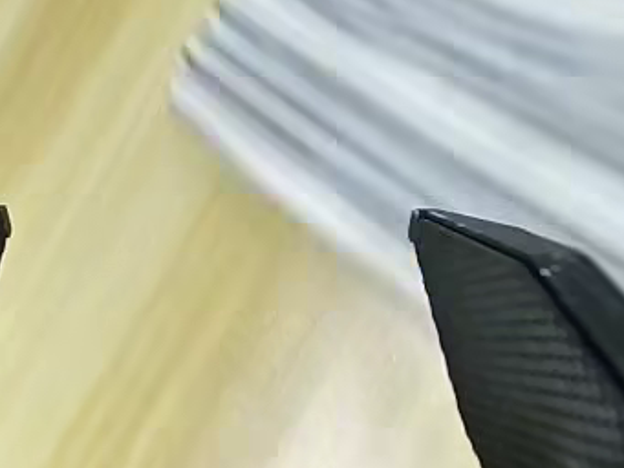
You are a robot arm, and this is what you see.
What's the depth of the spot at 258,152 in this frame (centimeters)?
~17.9 cm.
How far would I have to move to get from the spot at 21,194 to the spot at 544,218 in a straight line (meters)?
~0.206 m.
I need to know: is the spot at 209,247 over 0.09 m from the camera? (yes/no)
Yes.
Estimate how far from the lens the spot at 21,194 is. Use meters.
~0.232 m.
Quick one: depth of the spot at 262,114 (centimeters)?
~18.2 cm.
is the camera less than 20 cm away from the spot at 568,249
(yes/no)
Yes.
